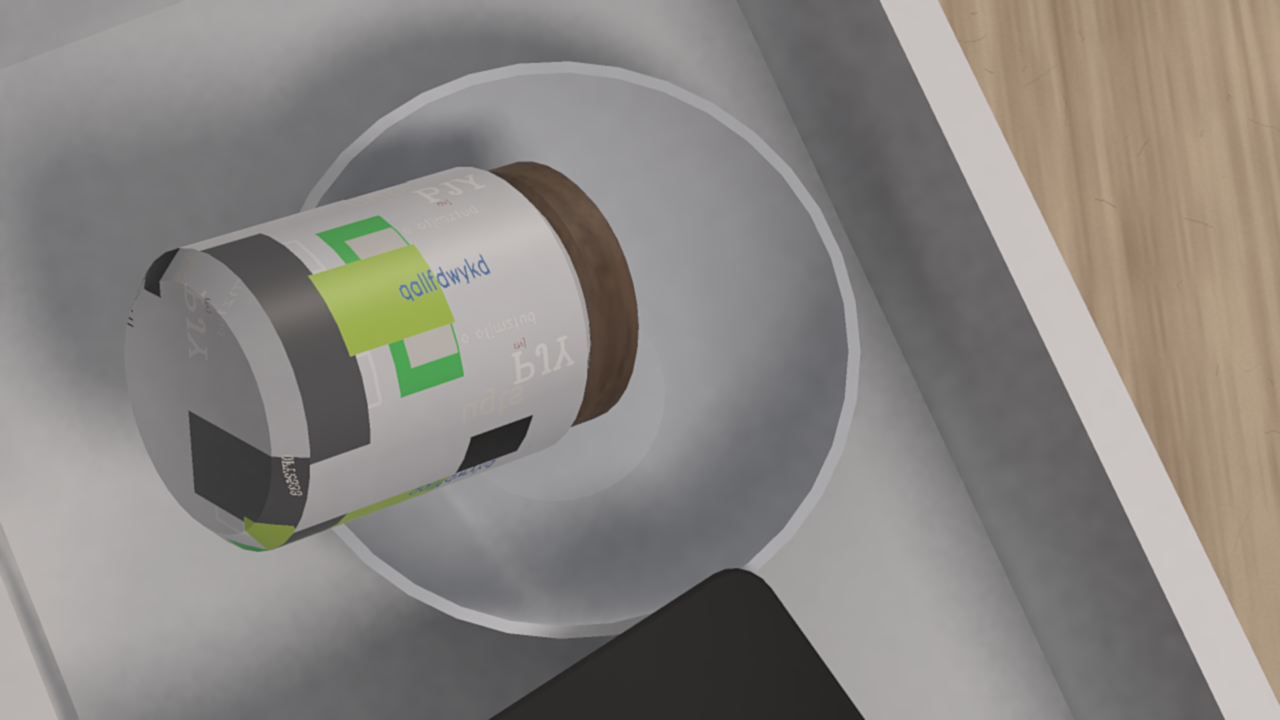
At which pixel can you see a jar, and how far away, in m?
(377,348), 0.672 m

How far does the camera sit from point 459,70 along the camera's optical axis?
81.9 cm

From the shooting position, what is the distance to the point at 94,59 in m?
0.811

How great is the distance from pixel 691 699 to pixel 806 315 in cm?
11.4

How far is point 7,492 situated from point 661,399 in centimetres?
17.1

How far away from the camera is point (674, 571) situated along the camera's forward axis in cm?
76.3

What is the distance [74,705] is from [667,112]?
0.697ft

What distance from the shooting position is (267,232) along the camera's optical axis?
68.5cm

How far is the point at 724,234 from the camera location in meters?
0.789

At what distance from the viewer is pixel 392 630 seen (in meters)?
0.779

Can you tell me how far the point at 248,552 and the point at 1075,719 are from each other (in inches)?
8.59

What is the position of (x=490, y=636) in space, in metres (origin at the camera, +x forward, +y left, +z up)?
(0.781, 0.038, -0.071)

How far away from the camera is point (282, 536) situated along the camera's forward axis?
2.230ft

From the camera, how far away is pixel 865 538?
79.6cm

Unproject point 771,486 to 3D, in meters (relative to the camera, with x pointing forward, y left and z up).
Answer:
(0.766, -0.033, -0.032)

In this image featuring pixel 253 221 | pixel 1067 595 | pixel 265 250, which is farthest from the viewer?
pixel 253 221

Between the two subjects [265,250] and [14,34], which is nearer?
[265,250]
